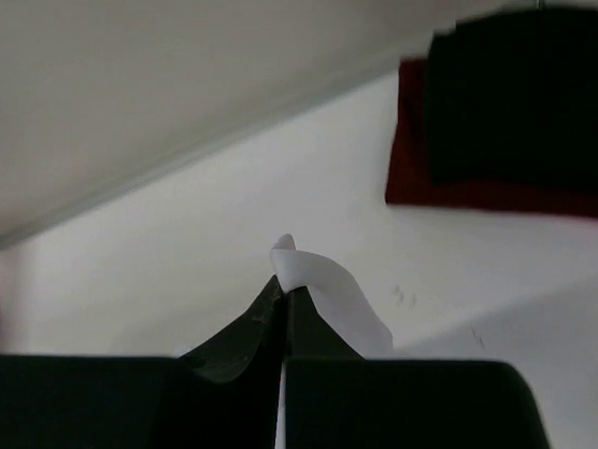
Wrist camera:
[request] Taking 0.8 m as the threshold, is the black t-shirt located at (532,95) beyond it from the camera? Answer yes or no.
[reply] No.
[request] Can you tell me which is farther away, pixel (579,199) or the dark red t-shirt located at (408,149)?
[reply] It's the dark red t-shirt located at (408,149).
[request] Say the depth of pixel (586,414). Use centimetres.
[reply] About 38.0 cm from the camera.
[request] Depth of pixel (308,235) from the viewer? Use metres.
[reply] Its depth is about 0.542 m.
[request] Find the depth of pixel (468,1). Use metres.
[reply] It's about 0.553 m away.
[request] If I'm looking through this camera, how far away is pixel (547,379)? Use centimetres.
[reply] Close to 40.0 cm.
